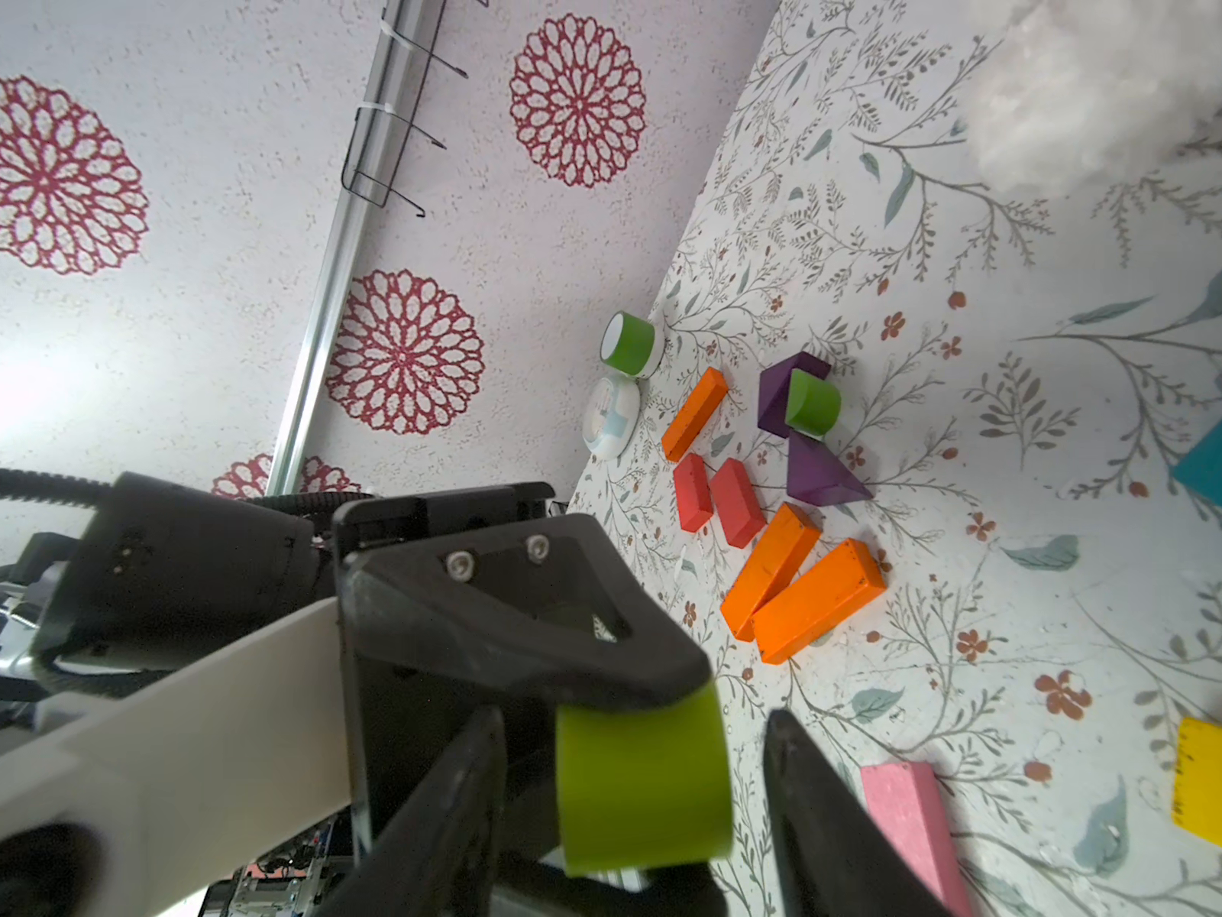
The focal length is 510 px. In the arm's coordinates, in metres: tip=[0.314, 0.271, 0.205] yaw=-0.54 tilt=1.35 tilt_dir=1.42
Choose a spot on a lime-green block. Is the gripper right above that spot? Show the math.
Lime-green block: at (641, 766)
Going straight down, the gripper lands at: (636, 742)
Offset right in the picture ≈ 0.009 m
Offset up in the picture ≈ -0.005 m
Picture right, in the arm's axes = (cos(yaw), sin(yaw)) = (cos(-0.54), sin(-0.54)) = (0.858, -0.514)
Picture up, in the arm's axes = (-sin(yaw), cos(yaw)) = (0.514, 0.858)
Move = offset right × picture right + offset up × picture up = 0.009 × (0.858, -0.514) + (-0.005) × (0.514, 0.858) = (0.005, -0.009) m
New position = tip + move = (0.314, 0.271) + (0.005, -0.009) = (0.319, 0.262) m
Length of the move = √(0.005² + (-0.009)²) = 0.010 m
Lined up (within 0.02 m)? 0.010 < 0.02, so yes
